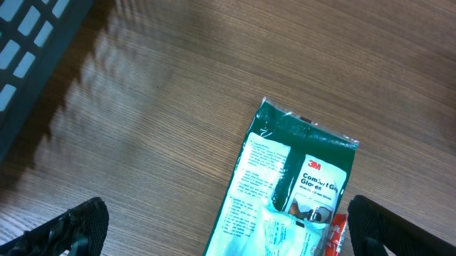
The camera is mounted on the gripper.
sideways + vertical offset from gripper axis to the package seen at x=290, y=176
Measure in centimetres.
Right 7.1 cm and down 9.5 cm

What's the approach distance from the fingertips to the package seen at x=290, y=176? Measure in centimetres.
Approximately 14.5 cm

